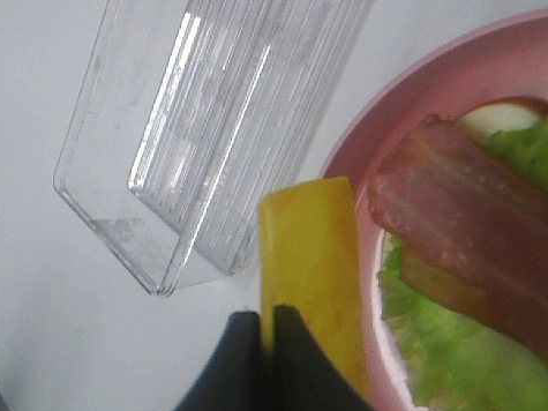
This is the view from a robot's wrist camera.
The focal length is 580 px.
Relative to the surface at (235,197), the surface at (13,288) is further back by 17.1 cm.
Seen from the camera, the surface at (252,293) lies at a depth of 31.3 cm.
Along the camera's viewing axis, the surface at (214,2) is 34.2 cm out.
From where the picture was taken, the surface at (443,92) is about 22.7 cm away.
The camera is separated from the surface at (396,349) by 23.8 cm.
Along the camera's viewing axis, the surface at (535,189) is 19.1 cm out.
The surface at (13,288) and the surface at (252,293) sit about 27.9 cm from each other.
